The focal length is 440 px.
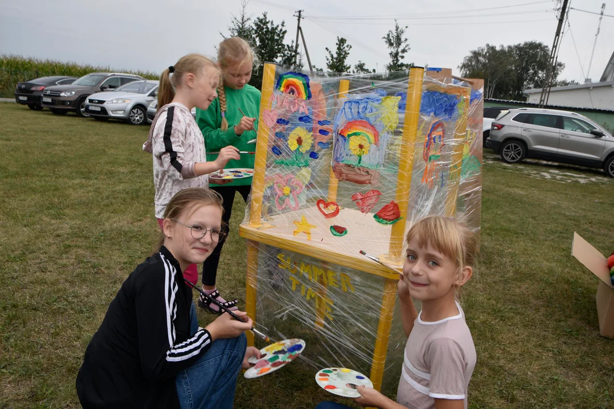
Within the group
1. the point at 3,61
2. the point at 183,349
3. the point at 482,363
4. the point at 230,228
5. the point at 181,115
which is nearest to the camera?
the point at 183,349

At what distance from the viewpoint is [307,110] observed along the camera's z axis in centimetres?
188

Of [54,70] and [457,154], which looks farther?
[54,70]

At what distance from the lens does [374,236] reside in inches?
70.2

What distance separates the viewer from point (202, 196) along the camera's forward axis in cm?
147

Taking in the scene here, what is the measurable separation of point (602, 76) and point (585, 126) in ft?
69.1

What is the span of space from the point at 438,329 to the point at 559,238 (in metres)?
3.97

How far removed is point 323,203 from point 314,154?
225mm

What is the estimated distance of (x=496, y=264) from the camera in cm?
367

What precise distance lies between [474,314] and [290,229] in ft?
5.14

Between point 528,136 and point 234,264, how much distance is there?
359 inches

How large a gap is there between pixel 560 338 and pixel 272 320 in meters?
1.76

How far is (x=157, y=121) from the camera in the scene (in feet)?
6.31

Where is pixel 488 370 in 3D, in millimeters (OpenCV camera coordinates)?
(939, 857, 2256)

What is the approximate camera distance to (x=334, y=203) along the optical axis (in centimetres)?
189

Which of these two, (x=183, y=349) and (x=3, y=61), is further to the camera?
(x=3, y=61)

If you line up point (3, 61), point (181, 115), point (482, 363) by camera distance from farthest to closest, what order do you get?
point (3, 61), point (482, 363), point (181, 115)

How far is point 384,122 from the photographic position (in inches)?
64.6

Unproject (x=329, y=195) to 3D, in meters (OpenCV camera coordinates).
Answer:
(0.10, -0.04, 1.93)

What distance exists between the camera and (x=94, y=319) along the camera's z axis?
237 centimetres

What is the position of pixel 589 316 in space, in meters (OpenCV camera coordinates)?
(1.88, 0.74, 2.90)

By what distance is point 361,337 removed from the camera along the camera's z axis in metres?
1.84

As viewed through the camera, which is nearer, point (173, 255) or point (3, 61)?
point (173, 255)
